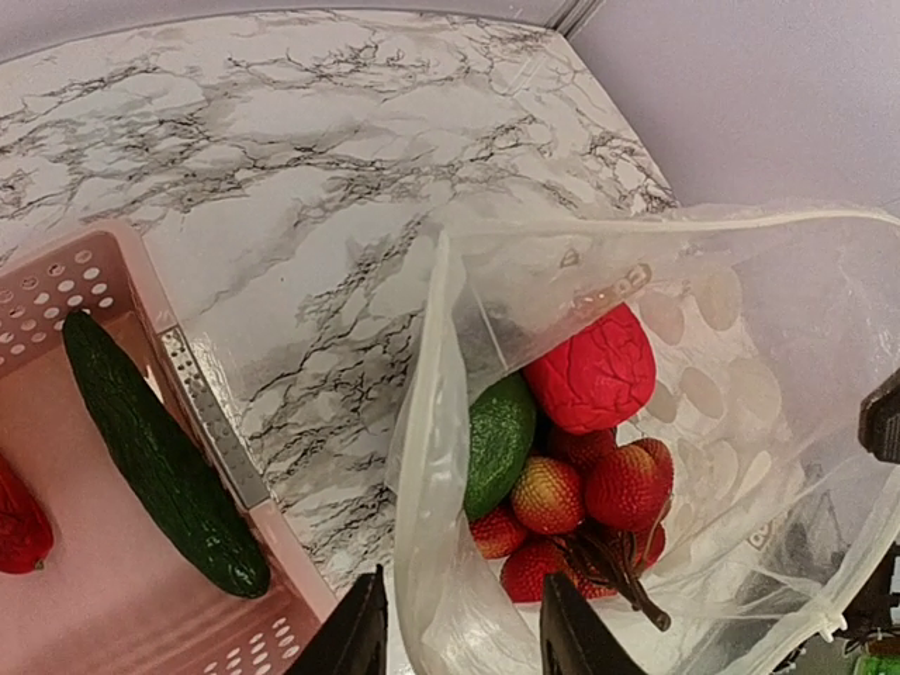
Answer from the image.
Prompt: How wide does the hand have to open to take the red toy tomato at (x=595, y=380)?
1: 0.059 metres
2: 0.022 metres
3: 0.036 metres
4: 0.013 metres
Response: 1

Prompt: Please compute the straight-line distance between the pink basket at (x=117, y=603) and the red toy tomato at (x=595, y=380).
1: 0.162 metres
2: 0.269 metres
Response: 2

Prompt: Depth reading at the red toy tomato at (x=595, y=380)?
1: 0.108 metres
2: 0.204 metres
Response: 2

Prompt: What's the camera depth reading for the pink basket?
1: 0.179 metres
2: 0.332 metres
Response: 1

